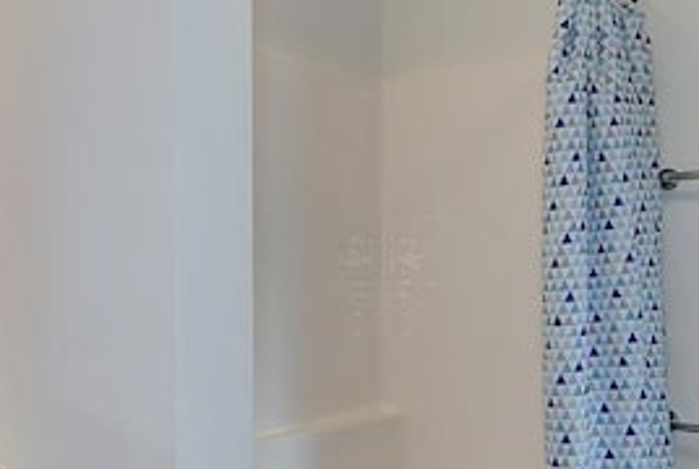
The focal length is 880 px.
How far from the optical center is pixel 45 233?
3.92ft

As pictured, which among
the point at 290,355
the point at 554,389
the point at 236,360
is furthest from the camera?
the point at 290,355

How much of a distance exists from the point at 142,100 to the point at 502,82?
1.56 metres

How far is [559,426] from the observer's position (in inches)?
74.4

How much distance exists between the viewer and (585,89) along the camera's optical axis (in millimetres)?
1971

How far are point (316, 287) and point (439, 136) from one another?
571 mm

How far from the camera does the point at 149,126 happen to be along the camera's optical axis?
1054mm

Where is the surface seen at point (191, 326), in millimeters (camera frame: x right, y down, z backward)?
(-189, 111, -1034)

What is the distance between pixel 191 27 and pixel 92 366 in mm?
447

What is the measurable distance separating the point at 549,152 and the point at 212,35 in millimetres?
1109

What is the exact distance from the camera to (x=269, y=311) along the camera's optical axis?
228 centimetres

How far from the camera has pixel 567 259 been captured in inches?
75.8

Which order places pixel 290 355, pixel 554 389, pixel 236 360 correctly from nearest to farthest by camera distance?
1. pixel 236 360
2. pixel 554 389
3. pixel 290 355

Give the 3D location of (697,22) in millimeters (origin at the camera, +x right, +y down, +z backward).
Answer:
(826, -503, -2142)

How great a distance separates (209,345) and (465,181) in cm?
156

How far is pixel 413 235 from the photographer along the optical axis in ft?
8.58

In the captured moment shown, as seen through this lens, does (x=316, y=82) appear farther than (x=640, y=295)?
Yes

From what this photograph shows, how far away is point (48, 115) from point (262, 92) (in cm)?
112

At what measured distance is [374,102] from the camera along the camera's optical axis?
105 inches

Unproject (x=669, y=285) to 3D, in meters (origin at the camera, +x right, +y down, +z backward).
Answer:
(0.78, 0.13, -2.17)

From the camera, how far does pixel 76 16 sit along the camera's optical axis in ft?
3.78
